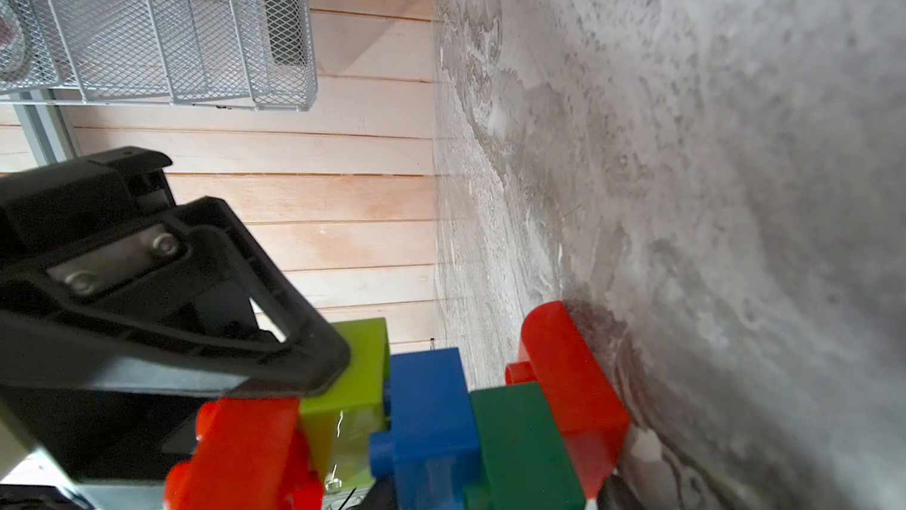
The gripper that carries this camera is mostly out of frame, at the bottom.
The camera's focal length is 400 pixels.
lateral and vertical end effector move to the lego at x=526, y=497 ... right by 0.4 centimetres, then up by 1.4 centimetres
lateral and vertical end effector move to the green brick at x=340, y=418 ... left by 3.9 centimetres, then up by 1.6 centimetres
the green brick at x=340, y=418 approach-axis distance ahead of gripper ... 0.8 centimetres
